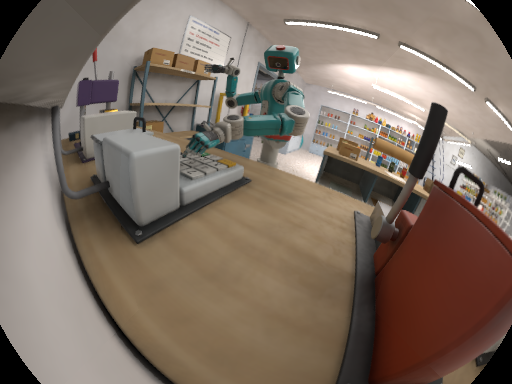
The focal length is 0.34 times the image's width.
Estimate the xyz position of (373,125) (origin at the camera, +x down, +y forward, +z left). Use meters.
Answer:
(-2.574, 5.310, -4.547)

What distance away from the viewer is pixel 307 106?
633.1cm

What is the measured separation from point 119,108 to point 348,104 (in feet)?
23.21

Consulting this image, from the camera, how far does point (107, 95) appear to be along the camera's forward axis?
53.0 centimetres

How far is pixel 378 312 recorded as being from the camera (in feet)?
0.54

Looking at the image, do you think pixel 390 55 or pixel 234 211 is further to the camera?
pixel 390 55

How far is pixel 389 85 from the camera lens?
2839 mm

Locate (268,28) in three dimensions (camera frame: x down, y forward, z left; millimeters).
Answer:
(-3025, 2196, -231)

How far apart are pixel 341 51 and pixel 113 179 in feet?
13.02

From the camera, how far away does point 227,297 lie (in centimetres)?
19.2

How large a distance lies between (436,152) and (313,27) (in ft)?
31.00

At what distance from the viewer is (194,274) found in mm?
212

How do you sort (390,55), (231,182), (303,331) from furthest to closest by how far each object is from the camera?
(390,55), (231,182), (303,331)

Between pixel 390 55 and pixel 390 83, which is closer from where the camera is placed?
pixel 390 55

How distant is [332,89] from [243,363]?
24.882 feet

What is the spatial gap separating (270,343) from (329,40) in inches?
146.49

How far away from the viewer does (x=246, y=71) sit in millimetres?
2730

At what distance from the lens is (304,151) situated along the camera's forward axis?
21.483 ft

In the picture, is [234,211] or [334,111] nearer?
[234,211]

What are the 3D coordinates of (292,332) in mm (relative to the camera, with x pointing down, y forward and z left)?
(169, 158, -44)

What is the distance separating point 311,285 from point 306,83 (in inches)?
301.17

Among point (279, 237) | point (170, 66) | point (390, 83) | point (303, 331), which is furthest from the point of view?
point (390, 83)

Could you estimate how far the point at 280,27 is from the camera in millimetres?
2079
